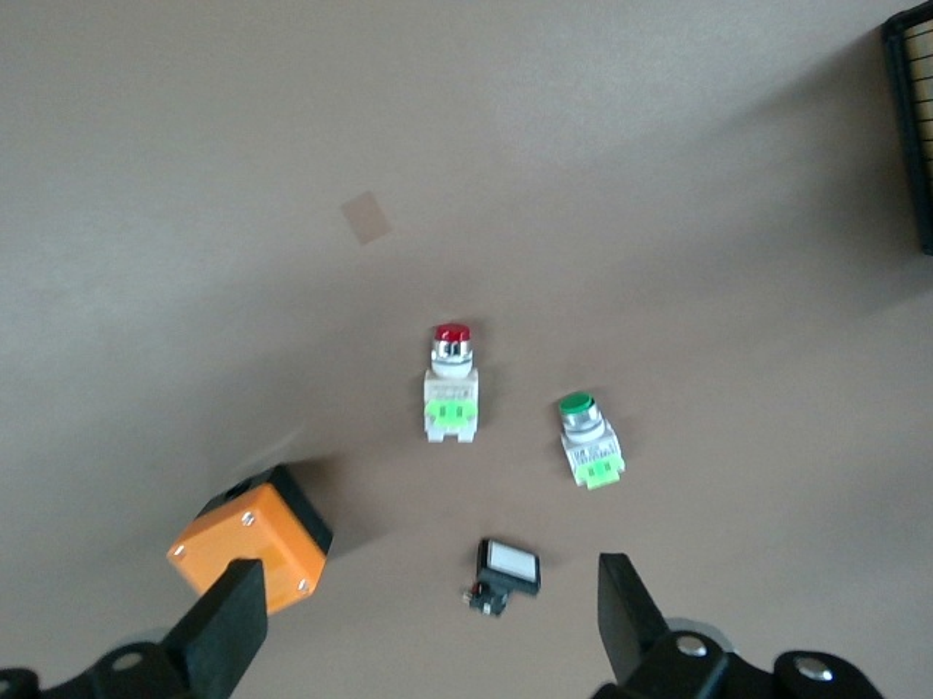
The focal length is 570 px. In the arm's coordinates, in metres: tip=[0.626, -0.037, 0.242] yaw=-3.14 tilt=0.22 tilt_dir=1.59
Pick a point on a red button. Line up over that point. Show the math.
Red button: pixel (452, 385)
Spot straight below the gripper: (453, 347)
Error right in the picture ≈ -0.001 m
Error up in the picture ≈ -0.026 m
Picture right, in the arm's axes = (cos(yaw), sin(yaw)) = (cos(-3.14), sin(-3.14)) = (-1.000, -0.002)
Picture up, in the arm's axes = (-sin(yaw), cos(yaw)) = (0.002, -1.000)
Move = error right × picture right + error up × picture up = -0.001 × (-1.000, -0.002) + (-0.026) × (0.002, -1.000) = (0.001, 0.026) m
New position = tip + move = (0.626, -0.037) + (0.001, 0.026) = (0.627, -0.011) m
Length of the move = √(0.001² + 0.026²) = 0.026 m
Lined up to begin with (within 0.02 m)? 0.026 ≥ 0.02, so no
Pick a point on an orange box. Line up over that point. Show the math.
Orange box: pixel (252, 540)
Spot straight below the gripper: (453, 347)
Error right in the picture ≈ -0.136 m
Error up in the picture ≈ -0.120 m
Picture right, in the arm's axes = (cos(yaw), sin(yaw)) = (cos(-3.14), sin(-3.14)) = (-1.000, -0.002)
Picture up, in the arm's axes = (-sin(yaw), cos(yaw)) = (0.002, -1.000)
Move = error right × picture right + error up × picture up = -0.136 × (-1.000, -0.002) + (-0.120) × (0.002, -1.000) = (0.136, 0.120) m
New position = tip + move = (0.626, -0.037) + (0.136, 0.120) = (0.762, 0.083) m
Length of the move = √(0.136² + 0.120²) = 0.181 m
Lined up to begin with (within 0.02 m)? 0.181 ≥ 0.02, so no
